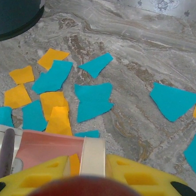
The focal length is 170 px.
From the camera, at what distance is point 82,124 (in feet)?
0.951

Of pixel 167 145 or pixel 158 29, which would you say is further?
pixel 158 29

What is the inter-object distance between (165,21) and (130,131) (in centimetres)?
30.2

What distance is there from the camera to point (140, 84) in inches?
13.06

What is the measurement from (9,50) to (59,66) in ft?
0.458

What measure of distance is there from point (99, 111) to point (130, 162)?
220 millimetres

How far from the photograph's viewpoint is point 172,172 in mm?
249

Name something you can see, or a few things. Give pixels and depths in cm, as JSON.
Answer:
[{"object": "scraps", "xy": [93, 99], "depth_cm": 31.4}, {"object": "brush", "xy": [93, 155], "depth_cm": 8.8}, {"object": "marble bench", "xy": [143, 44], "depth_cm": 39.0}]

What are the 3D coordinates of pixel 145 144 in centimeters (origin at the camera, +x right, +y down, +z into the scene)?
(7.3, 7.2, 27.1)

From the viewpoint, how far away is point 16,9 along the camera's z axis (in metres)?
0.388

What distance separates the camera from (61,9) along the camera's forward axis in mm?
476

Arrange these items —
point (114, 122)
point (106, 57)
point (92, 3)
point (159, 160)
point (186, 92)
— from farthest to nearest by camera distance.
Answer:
point (92, 3) → point (106, 57) → point (186, 92) → point (114, 122) → point (159, 160)

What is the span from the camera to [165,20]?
434 millimetres

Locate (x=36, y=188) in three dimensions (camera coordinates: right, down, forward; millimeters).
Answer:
(-21, 32, 59)

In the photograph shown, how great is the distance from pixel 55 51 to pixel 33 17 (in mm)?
135

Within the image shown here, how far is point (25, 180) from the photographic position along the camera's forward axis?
0.068 m

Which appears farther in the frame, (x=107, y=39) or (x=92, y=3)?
(x=92, y=3)

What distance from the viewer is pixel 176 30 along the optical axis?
1.350ft
